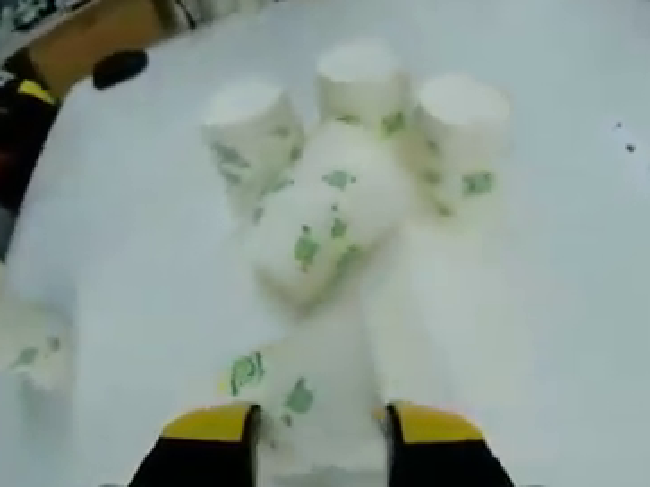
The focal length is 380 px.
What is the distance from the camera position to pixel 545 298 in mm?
194

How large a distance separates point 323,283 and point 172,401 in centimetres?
11.2

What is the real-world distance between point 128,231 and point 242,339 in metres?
0.14

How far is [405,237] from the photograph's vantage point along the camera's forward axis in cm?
23.3

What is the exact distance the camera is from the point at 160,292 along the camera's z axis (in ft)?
0.78

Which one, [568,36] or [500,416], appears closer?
[500,416]

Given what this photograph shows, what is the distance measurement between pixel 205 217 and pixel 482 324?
0.20 m

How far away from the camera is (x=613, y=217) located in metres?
0.21

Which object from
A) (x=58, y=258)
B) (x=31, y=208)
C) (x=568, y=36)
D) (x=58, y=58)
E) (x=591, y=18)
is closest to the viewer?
(x=58, y=258)

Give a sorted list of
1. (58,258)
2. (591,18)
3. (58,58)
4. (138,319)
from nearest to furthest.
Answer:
(138,319)
(58,258)
(591,18)
(58,58)

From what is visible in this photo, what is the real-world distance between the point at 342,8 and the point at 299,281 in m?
0.46

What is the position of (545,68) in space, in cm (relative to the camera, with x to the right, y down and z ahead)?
(23.7, -18.5, 32.6)

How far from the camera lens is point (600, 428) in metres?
0.14

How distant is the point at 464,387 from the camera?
176 mm

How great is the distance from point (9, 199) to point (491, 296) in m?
0.51

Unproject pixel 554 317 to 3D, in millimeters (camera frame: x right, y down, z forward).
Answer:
(131, 43, 186)

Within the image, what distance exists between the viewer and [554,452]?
0.14 meters

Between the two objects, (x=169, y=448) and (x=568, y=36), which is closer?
(x=169, y=448)

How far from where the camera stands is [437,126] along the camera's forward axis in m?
0.17

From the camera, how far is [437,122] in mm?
171

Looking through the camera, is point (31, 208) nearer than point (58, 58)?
Yes

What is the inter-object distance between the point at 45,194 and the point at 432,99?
39.9 centimetres

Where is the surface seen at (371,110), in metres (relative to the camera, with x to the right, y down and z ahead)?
(0.027, -0.078, 0.211)
